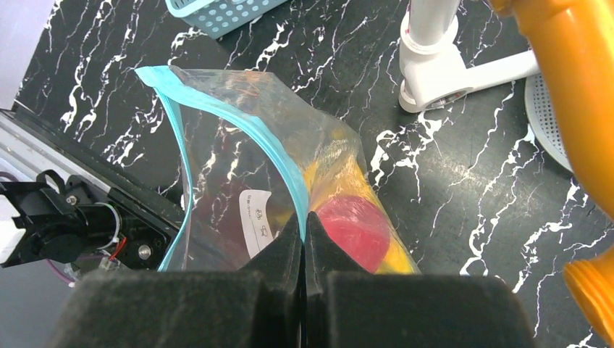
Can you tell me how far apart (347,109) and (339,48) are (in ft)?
0.253

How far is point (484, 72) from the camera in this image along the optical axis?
0.322 m

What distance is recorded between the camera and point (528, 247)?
1.075 feet

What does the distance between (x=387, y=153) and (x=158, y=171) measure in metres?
0.314

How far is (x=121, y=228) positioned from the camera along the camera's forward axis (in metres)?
0.436

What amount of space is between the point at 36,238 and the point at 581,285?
42.7 cm

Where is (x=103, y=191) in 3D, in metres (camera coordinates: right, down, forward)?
(-0.304, 0.021, 0.465)

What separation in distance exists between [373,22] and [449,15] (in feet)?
0.757

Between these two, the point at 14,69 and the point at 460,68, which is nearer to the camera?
the point at 460,68

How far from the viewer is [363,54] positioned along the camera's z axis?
0.378 meters

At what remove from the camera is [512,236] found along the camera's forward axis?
1.088ft

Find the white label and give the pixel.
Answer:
(255, 212)

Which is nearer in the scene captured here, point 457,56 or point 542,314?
point 457,56

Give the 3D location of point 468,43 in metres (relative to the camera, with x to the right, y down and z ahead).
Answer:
(0.180, -0.150, 0.350)

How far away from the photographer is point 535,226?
0.327m

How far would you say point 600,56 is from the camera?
0.067 metres

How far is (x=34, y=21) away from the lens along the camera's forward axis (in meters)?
0.511

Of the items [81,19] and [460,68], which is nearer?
[460,68]
